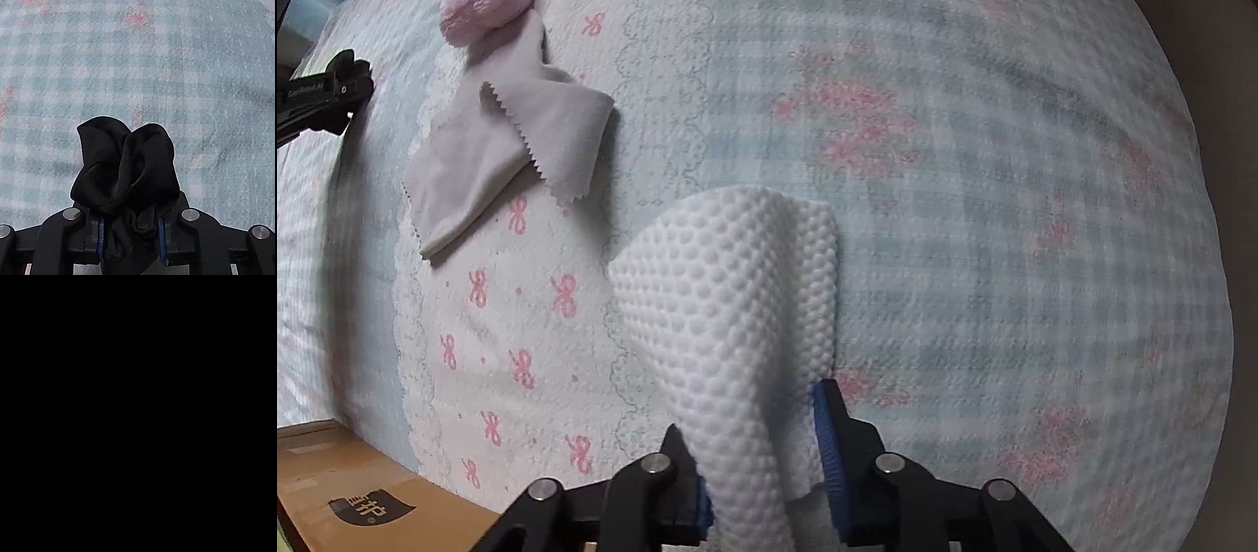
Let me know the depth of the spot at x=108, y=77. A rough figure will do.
6 in
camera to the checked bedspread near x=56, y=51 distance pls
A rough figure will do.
6 in
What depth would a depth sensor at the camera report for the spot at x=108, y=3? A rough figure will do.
6 in
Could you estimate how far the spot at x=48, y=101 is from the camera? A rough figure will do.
5 in
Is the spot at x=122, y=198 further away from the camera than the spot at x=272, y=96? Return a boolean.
false
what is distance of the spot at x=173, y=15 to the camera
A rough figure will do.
6 in
